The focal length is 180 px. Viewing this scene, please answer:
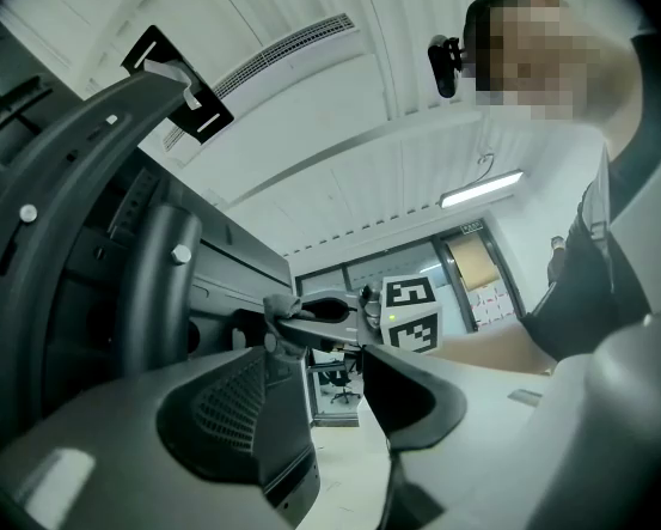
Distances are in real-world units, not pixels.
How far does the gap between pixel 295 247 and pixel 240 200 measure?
1548mm

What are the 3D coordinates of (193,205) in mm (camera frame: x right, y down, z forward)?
(-265, -116, 284)

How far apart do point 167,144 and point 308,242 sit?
2367mm

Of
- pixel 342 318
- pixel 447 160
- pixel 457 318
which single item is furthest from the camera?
pixel 457 318

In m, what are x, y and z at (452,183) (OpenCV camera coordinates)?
(1.726, -1.122, 2.172)

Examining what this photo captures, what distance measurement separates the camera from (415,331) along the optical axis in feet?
0.56

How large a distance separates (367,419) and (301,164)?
2.74 meters

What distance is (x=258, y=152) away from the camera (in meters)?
1.08

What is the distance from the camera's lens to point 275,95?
771 millimetres

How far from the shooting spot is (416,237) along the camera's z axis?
2954mm

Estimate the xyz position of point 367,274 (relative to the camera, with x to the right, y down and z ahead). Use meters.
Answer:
(0.670, 0.173, 3.241)

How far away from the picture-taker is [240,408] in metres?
0.06

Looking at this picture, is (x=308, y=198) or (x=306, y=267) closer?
(x=308, y=198)

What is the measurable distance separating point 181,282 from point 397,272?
324.6cm

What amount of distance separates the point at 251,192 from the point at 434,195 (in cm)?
244.3

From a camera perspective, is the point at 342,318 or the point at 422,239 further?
the point at 422,239

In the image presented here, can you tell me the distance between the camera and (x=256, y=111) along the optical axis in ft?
2.71

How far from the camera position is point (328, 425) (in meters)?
2.40

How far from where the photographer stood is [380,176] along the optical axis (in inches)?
75.52

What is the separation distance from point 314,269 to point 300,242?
70.0cm

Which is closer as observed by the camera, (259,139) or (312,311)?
(312,311)

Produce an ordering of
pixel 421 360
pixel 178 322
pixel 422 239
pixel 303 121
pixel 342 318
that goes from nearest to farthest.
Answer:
pixel 421 360, pixel 178 322, pixel 342 318, pixel 303 121, pixel 422 239

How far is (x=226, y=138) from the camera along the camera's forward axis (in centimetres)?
91.8
